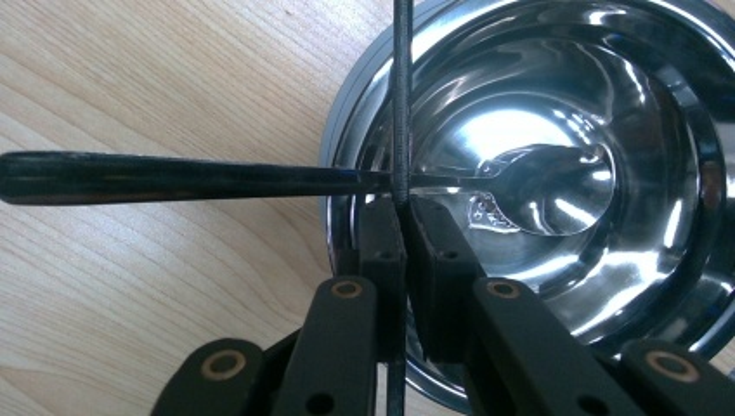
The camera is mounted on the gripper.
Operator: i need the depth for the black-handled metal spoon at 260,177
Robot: 3.5in.
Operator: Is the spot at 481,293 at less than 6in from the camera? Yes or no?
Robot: Yes.
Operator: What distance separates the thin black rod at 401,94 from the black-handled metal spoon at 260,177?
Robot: 1.5in.
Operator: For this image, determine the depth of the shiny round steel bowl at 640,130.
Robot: 5.1in.
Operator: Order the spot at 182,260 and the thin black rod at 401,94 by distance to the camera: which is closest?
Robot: The thin black rod at 401,94.
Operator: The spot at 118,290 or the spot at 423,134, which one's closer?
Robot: The spot at 423,134.
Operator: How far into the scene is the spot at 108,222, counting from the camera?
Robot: 6.3in.
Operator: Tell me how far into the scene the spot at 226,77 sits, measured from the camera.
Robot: 5.9in.
